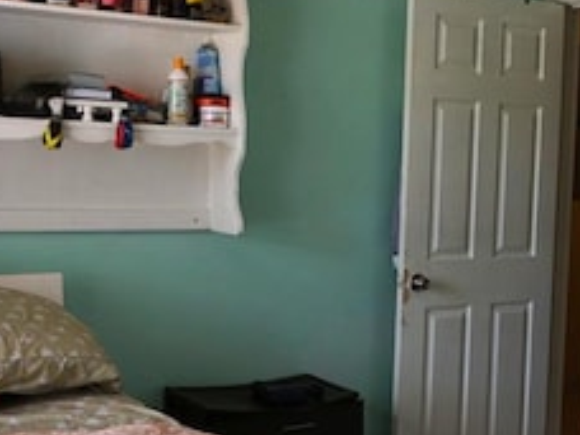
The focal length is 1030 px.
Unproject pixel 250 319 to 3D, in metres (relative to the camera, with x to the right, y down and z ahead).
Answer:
(-0.13, 0.36, 3.76)

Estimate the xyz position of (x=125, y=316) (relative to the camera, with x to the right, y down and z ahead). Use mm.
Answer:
(-528, 328, 3533)

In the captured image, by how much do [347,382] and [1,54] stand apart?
1710mm

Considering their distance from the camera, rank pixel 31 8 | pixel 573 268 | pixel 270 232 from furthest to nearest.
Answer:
pixel 573 268
pixel 270 232
pixel 31 8

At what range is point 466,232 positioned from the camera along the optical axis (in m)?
3.97

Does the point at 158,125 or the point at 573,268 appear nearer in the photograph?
the point at 158,125

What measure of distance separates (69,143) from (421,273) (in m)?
1.34

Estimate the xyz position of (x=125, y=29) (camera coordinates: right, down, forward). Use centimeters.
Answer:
(-51, -60, 342)

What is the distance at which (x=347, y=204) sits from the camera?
3919 mm

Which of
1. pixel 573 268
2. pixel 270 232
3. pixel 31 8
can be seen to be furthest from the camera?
pixel 573 268

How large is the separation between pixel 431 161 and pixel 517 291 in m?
0.69

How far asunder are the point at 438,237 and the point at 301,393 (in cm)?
83

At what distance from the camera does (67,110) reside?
3.15 meters

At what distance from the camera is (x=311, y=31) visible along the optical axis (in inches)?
149

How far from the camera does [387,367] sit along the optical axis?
406 centimetres

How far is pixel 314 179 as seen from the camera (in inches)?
151

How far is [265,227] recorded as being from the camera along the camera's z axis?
3.76 metres

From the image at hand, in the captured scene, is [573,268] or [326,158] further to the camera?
[573,268]

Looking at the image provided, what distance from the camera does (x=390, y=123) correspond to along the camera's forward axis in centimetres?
398

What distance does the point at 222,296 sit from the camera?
3700mm

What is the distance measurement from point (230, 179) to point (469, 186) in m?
1.00

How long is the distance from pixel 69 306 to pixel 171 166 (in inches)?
22.1
